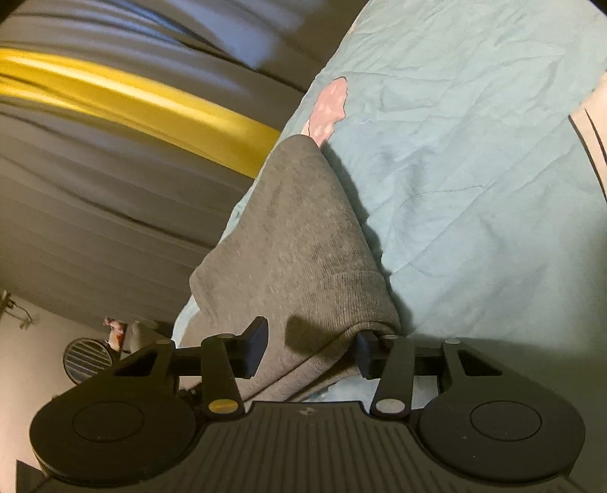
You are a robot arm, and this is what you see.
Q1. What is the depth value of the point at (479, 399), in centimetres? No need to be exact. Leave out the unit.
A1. 5

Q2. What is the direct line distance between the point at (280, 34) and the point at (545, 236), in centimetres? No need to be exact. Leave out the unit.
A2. 122

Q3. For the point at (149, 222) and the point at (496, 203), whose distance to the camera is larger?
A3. point at (149, 222)

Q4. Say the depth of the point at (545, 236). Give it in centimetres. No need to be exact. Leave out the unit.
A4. 8

